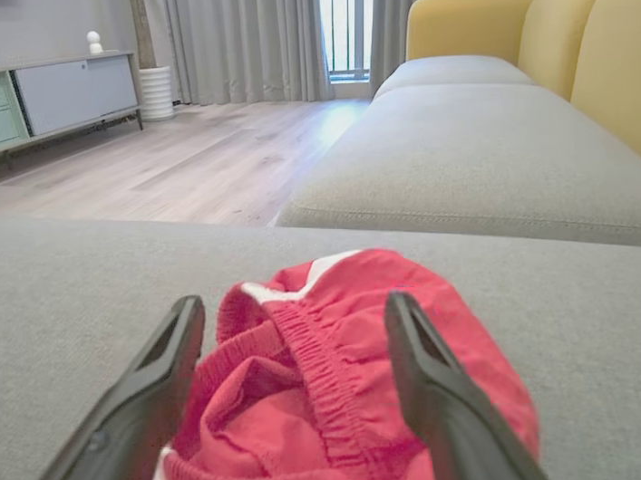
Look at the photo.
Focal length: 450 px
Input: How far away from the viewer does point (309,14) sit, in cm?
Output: 356.8 cm
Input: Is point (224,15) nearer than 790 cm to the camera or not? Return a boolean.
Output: true
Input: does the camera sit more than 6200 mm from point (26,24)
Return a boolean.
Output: false
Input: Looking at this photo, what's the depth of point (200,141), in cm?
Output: 260.8 cm
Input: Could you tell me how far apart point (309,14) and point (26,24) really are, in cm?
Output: 198.2 cm
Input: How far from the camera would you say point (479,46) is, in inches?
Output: 99.7 in
